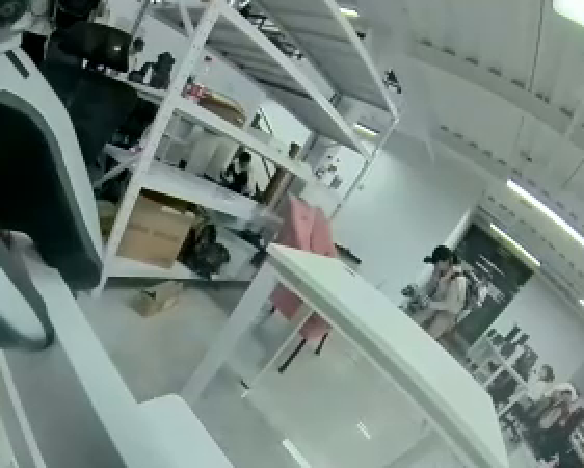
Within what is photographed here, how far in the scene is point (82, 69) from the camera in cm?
118.9

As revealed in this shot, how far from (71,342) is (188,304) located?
1880 mm

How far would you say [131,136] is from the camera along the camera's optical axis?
3315mm

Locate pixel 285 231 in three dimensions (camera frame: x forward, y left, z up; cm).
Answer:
(193.7, 3.6, 1.3)

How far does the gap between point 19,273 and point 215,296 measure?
2.204m

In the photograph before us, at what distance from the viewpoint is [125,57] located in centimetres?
122.1

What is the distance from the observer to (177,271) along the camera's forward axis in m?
1.752

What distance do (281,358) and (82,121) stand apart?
1.752 m

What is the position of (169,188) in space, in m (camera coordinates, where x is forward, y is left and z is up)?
(1.433, 0.556, 0.236)

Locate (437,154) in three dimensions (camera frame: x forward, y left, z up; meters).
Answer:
(6.059, -2.653, 1.483)

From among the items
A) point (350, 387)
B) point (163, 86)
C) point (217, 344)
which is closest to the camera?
point (217, 344)

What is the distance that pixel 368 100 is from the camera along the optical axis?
2.853 metres

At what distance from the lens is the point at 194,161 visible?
187.78 inches

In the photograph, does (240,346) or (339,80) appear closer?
(240,346)

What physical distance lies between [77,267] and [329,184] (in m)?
2.812

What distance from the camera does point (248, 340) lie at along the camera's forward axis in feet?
6.319

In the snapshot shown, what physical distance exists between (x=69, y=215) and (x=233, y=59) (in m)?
2.191

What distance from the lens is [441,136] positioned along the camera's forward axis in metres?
5.270

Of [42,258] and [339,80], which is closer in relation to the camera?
[42,258]

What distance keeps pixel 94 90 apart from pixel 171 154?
11.802 ft

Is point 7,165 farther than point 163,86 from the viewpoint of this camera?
No

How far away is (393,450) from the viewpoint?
1.823 meters

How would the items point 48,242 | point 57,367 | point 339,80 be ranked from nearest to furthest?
point 57,367 < point 48,242 < point 339,80
